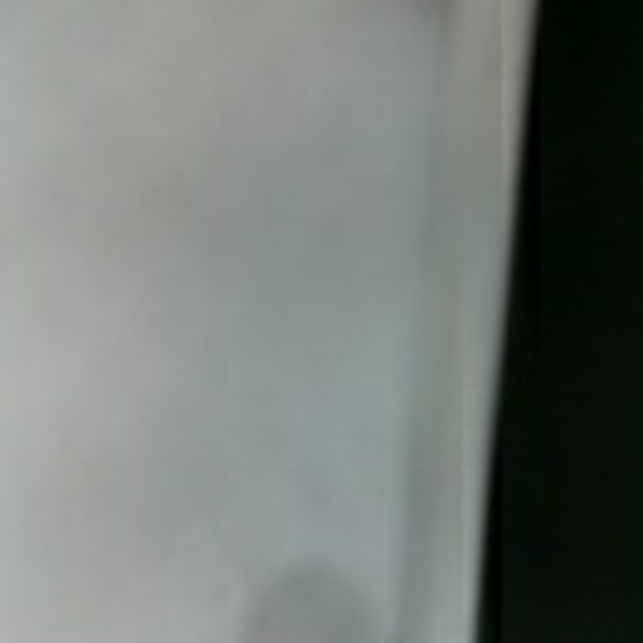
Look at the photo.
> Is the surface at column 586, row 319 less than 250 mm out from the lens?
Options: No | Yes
Yes
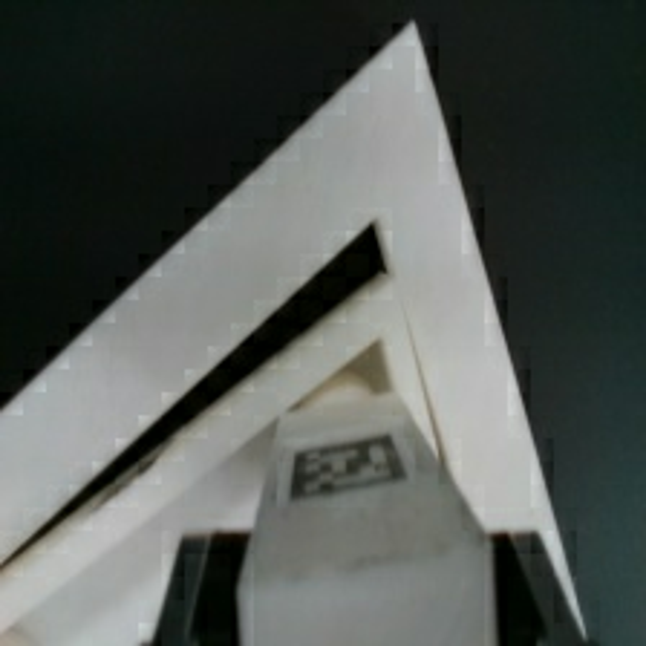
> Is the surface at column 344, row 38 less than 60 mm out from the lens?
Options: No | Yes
No
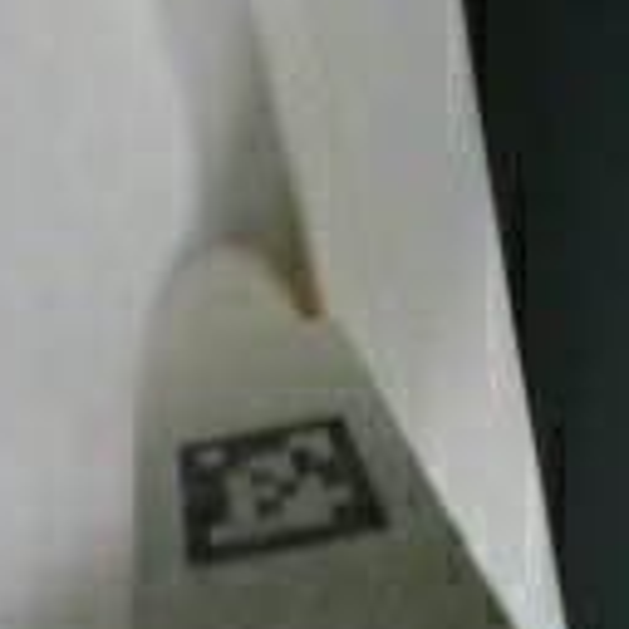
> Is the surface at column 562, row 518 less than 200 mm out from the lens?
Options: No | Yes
Yes
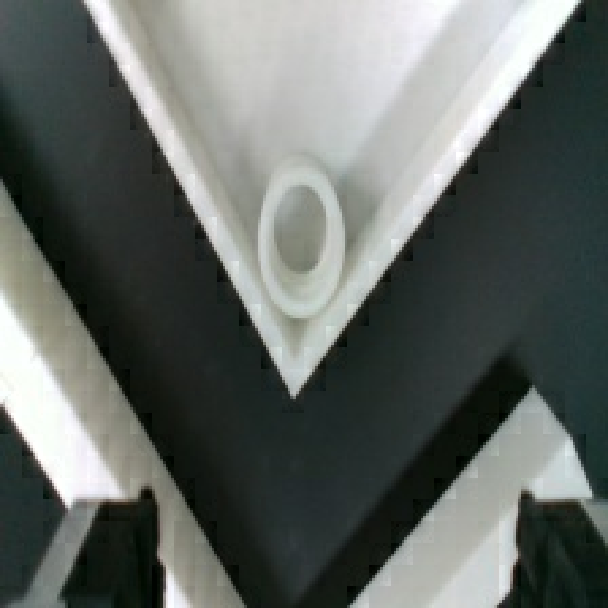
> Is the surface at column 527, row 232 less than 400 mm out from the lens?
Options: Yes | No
Yes
